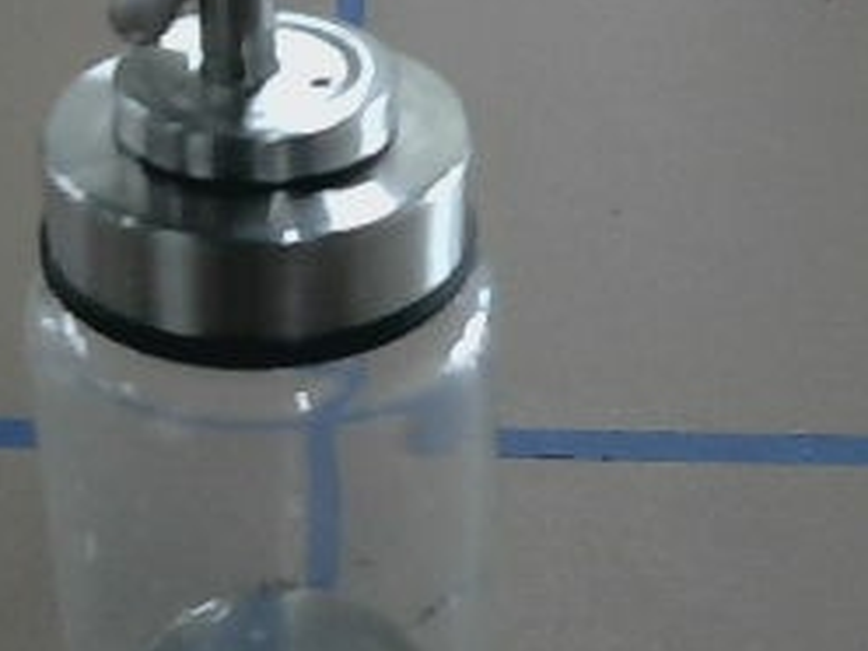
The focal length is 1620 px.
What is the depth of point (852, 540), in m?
0.37
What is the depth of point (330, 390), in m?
0.18
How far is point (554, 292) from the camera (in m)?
0.44
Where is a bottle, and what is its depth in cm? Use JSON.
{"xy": [260, 299], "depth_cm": 17.5}
